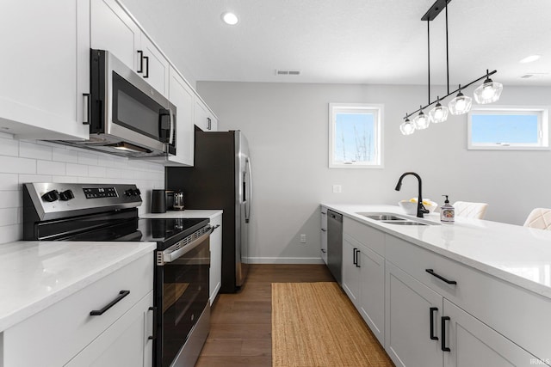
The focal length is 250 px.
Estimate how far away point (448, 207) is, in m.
1.783
